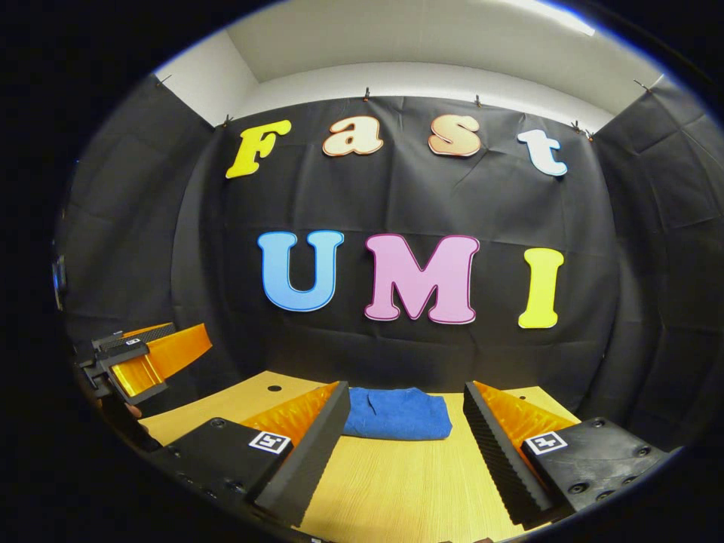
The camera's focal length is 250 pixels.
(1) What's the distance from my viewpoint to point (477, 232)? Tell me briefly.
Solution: Along the camera's viewing axis, point (477, 232) is 28.7 inches out.
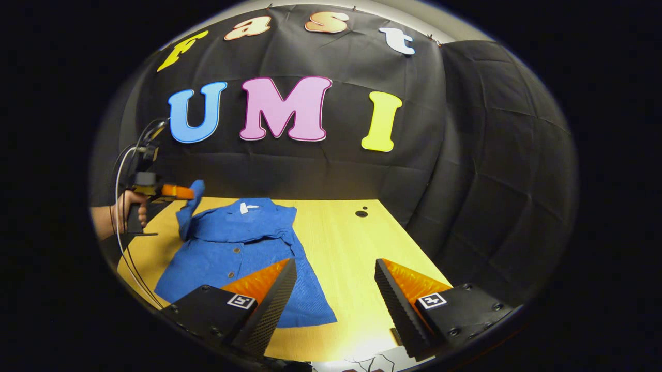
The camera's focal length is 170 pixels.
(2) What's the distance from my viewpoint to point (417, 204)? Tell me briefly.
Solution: Along the camera's viewing axis, point (417, 204) is 38.2 inches out.
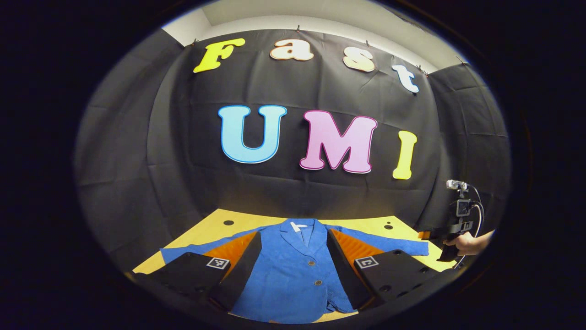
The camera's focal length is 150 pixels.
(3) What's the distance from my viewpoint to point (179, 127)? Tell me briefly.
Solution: Along the camera's viewing axis, point (179, 127) is 22.1 inches out.
